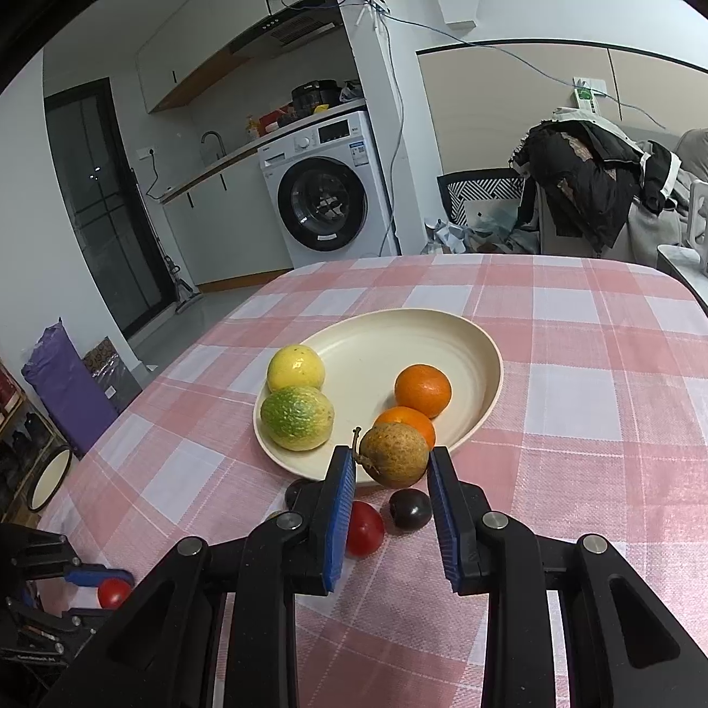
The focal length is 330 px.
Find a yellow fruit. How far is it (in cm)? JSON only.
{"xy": [295, 366], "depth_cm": 26.6}
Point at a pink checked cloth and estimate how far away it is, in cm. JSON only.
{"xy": [620, 436], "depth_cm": 19.3}
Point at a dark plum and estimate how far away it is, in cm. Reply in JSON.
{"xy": [410, 508], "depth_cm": 17.8}
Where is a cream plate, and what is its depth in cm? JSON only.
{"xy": [462, 333], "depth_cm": 29.6}
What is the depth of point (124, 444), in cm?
30.9
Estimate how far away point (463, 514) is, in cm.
8.0
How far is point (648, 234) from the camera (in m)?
0.800
